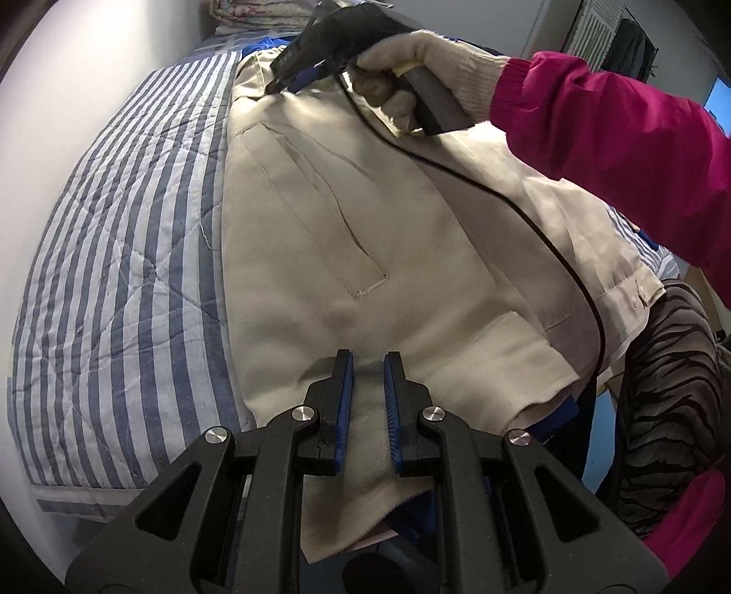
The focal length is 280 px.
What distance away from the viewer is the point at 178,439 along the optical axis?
0.337ft

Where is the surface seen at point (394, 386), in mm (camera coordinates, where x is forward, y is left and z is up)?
(94, -9, -34)

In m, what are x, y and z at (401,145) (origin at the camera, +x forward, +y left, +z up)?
(0.227, -0.030, 0.129)

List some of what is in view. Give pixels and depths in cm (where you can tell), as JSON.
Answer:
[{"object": "jacket", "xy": [374, 256], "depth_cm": 15.0}, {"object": "striped quilt", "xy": [114, 274]}]

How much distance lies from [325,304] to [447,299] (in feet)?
0.202

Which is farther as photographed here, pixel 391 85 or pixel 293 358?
pixel 391 85

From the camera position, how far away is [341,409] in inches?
3.26

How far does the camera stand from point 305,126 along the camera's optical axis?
0.666 ft

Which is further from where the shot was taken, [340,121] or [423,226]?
[340,121]

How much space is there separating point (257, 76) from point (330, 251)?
12.00 inches

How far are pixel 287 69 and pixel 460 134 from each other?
202mm

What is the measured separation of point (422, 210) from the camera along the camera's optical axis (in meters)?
0.172

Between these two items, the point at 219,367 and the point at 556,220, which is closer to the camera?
the point at 219,367

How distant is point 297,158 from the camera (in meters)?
0.178

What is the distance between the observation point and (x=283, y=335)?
121mm

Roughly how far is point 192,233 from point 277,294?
0.094m

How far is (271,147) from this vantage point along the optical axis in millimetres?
177

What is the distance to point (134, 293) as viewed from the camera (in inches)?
5.27
